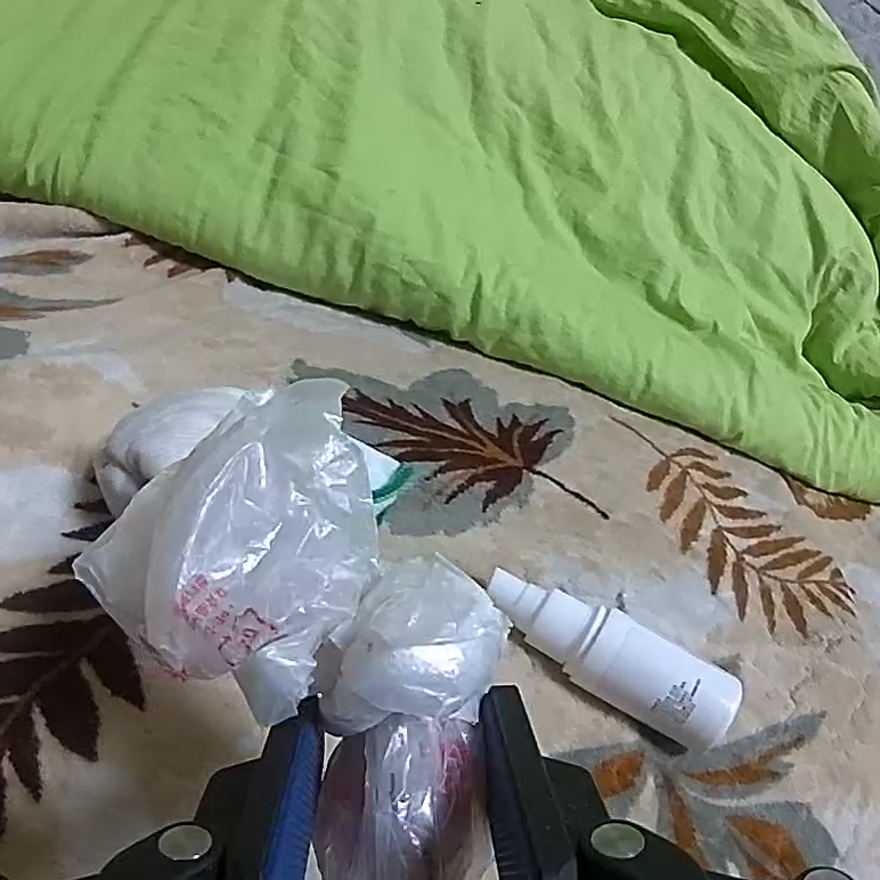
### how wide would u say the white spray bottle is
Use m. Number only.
0.029

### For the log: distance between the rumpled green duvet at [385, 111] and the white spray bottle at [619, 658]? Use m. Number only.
0.336

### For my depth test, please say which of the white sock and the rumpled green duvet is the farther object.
rumpled green duvet

